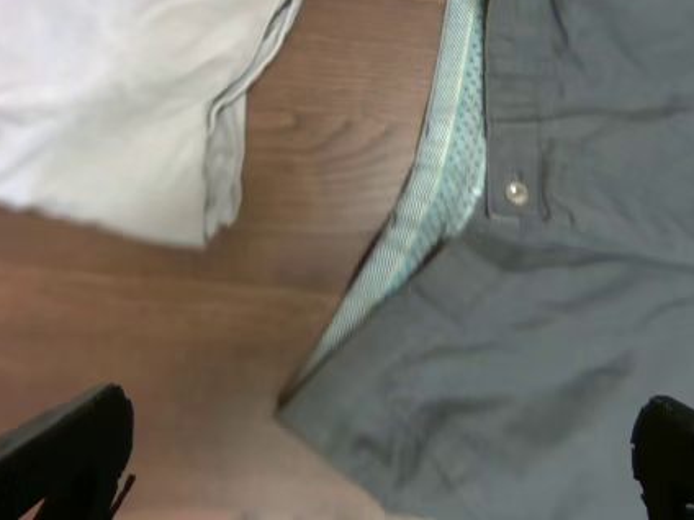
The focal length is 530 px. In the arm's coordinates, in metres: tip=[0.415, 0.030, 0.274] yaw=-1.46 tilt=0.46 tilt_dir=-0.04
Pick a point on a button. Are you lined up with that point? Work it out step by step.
Button: pixel (518, 193)
Going straight down, the gripper lands at: (355, 271)
Gap right in the image ~ 0.116 m
Gap up in the image ~ 0.056 m
Image right, in the arm's axes = (cos(yaw), sin(yaw)) = (cos(-1.46), sin(-1.46)) = (0.111, -0.994)
Image up, in the arm's axes = (-sin(yaw), cos(yaw)) = (0.994, 0.111)
Move = gap right * image right + gap up * image up = 0.116 * (0.111, -0.994) + 0.056 * (0.994, 0.111) = (0.069, -0.109) m
Goal = tip + move = (0.415, 0.030) + (0.069, -0.109) = (0.484, -0.079) m
Length of the move = sqrt(0.069**2 + (-0.109)**2) = 0.129 m
Lined up (within 0.02 m)? 0.129 >= 0.02, so no
